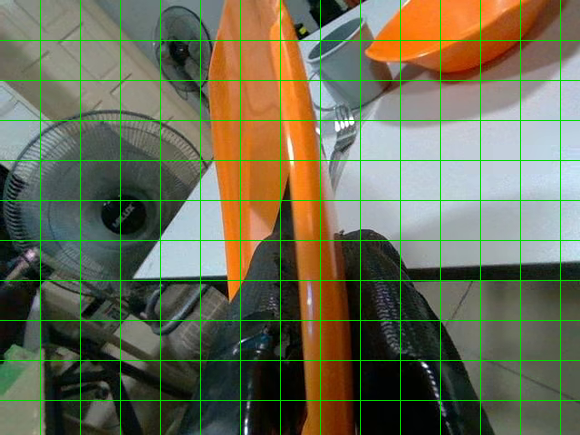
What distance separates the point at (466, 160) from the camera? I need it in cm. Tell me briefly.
Roughly 28.1 cm from the viewpoint.
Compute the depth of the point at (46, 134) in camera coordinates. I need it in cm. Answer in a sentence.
It's roughly 81.0 cm from the lens.
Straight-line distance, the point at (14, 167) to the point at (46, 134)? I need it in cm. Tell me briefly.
Roughly 9.5 cm.
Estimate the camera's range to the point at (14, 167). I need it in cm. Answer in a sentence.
I'd estimate 79.2 cm.
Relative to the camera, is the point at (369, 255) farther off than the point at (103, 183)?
no
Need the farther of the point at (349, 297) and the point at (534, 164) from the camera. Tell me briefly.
The point at (534, 164), I'd say.
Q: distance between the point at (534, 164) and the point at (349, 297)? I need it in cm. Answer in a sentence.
It's about 23.2 cm.
